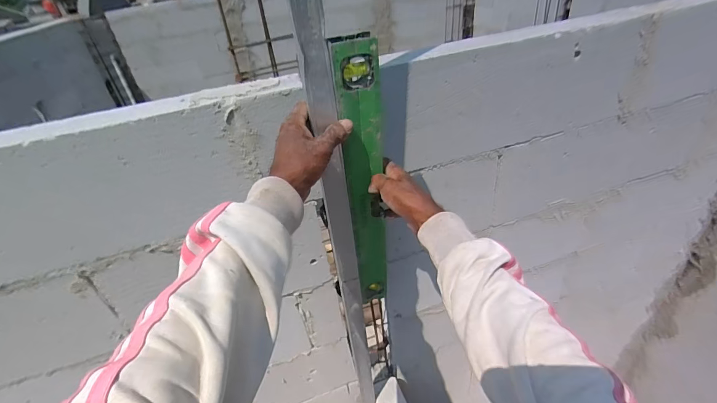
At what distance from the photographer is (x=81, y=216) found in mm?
527

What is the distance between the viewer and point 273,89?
50.9 cm

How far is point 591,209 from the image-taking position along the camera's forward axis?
893 millimetres

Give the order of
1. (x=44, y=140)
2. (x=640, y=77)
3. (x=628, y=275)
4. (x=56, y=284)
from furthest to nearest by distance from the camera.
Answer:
(x=628, y=275)
(x=640, y=77)
(x=56, y=284)
(x=44, y=140)

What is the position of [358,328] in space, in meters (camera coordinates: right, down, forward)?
(-0.001, 0.263, 0.730)

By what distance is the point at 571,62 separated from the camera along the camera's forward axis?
2.079 feet

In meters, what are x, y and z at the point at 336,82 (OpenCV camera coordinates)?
(-0.026, -0.140, 0.414)

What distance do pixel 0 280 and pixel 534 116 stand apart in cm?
92.7

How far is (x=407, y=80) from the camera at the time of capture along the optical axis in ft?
1.846

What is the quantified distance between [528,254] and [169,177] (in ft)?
2.725

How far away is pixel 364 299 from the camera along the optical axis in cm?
71.9

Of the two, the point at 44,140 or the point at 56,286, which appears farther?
the point at 56,286

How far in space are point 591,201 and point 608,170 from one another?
85 mm

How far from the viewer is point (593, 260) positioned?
3.289ft

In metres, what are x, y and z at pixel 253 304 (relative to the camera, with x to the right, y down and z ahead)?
(-0.088, 0.087, 0.297)

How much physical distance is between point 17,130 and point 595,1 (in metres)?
2.645

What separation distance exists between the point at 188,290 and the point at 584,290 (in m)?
1.163

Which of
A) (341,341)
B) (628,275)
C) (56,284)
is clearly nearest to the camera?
(56,284)

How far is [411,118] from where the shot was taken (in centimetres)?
60.5

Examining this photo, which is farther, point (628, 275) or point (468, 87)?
point (628, 275)

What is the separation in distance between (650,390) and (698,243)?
31.65 inches

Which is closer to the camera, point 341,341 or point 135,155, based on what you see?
point 135,155

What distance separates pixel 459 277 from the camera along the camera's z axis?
0.368m
